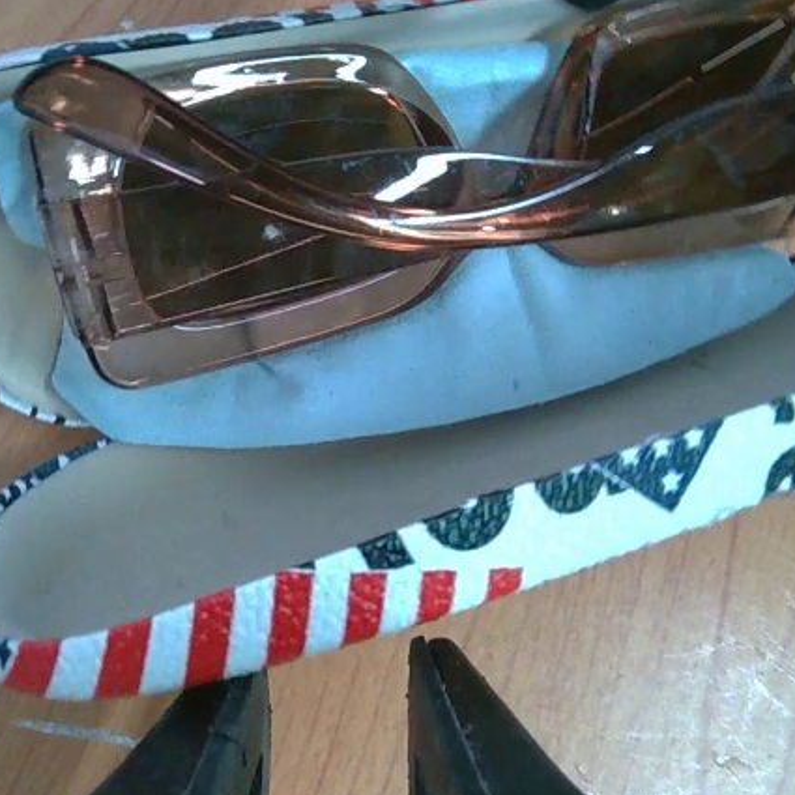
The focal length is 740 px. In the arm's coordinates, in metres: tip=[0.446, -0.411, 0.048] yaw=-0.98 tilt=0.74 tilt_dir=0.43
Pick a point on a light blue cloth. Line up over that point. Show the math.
Light blue cloth: pixel (524, 330)
Spot straight below the gripper: (312, 675)
Gap right in the image: about 0.031 m
Gap up in the image: about 0.054 m
Image right, in the arm's axes = (cos(yaw), sin(yaw)) = (cos(-0.98), sin(-0.98)) = (0.557, -0.830)
Image up, in the arm's axes = (-sin(yaw), cos(yaw)) = (0.830, 0.557)
Move = gap right * image right + gap up * image up = 0.031 * (0.557, -0.830) + 0.054 * (0.830, 0.557) = (0.062, 0.004) m
Goal = tip + move = (0.446, -0.411) + (0.062, 0.004) = (0.508, -0.407) m
Distance to move = sqrt(0.062^2 + 0.004^2) = 0.062 m
Lined up before moving (within 0.02 m)? 0.062 >= 0.02, so no
